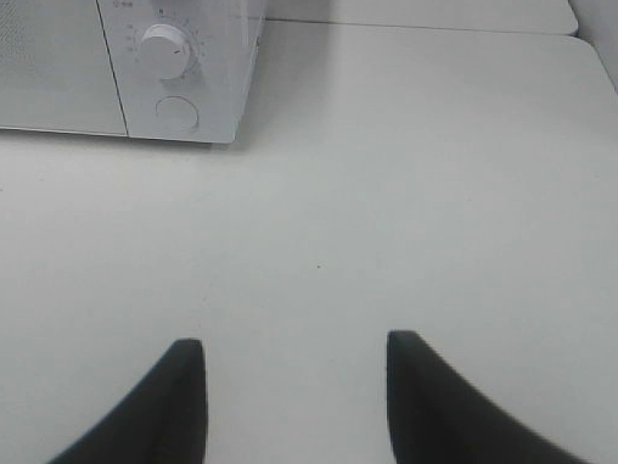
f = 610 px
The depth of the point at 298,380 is 39.0 cm.
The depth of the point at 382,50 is 65.1 cm.
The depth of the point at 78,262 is 44.5 cm.
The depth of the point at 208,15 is 43.2 cm.
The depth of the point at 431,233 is 48.0 cm.
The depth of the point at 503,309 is 43.5 cm.
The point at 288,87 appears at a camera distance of 60.2 cm.
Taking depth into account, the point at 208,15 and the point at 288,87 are 17.9 cm apart.
